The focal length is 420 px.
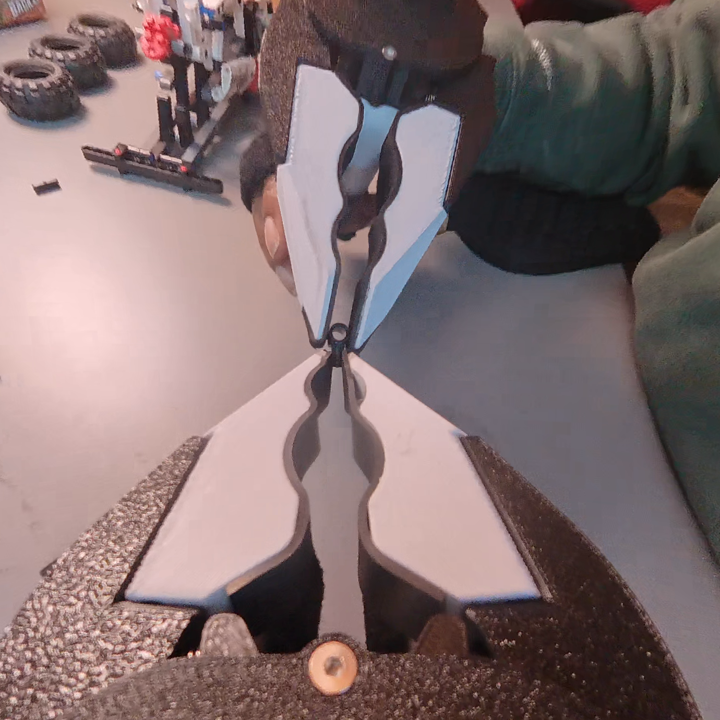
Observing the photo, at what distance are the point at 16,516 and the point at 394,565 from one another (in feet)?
0.587

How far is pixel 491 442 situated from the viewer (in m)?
0.227

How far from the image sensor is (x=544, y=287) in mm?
321

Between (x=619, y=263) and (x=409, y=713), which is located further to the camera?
(x=619, y=263)

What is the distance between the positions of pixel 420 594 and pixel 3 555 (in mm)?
179

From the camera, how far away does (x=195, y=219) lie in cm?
30.2

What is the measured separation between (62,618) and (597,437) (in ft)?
0.845

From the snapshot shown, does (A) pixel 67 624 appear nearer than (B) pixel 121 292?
Yes

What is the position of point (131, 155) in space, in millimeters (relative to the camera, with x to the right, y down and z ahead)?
(-165, -144, 316)

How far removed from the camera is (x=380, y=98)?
0.188 metres

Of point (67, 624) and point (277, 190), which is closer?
point (67, 624)

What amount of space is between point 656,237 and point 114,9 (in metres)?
0.604

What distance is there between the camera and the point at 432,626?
5.8 centimetres

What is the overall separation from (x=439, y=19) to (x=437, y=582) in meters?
0.205

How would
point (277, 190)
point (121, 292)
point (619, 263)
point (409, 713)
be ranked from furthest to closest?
1. point (619, 263)
2. point (121, 292)
3. point (277, 190)
4. point (409, 713)

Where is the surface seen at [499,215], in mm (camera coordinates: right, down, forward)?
(106, -106, 335)

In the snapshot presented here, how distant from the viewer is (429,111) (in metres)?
0.175

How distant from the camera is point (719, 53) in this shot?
11.96 inches

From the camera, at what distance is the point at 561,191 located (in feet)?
1.202

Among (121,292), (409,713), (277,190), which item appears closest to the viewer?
(409,713)

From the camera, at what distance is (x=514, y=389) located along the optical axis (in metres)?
0.254

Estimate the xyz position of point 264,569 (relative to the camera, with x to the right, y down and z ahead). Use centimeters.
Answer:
(-1.5, 3.4, 6.4)

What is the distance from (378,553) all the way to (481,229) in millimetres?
302
